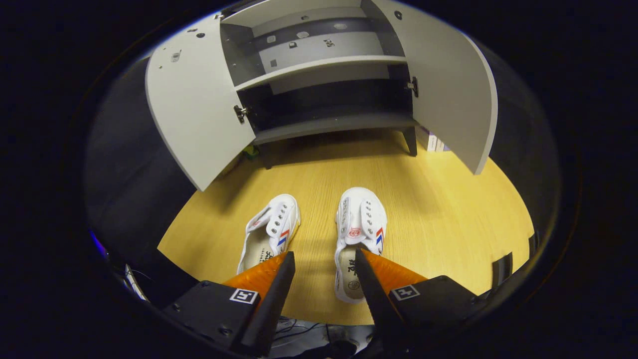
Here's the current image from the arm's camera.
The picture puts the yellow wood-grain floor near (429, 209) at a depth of 11 in.
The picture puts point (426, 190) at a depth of 12 in.
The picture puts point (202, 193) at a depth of 20 in.
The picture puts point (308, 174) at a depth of 18 in.
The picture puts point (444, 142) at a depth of 9 in.
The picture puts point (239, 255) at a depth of 11 in.
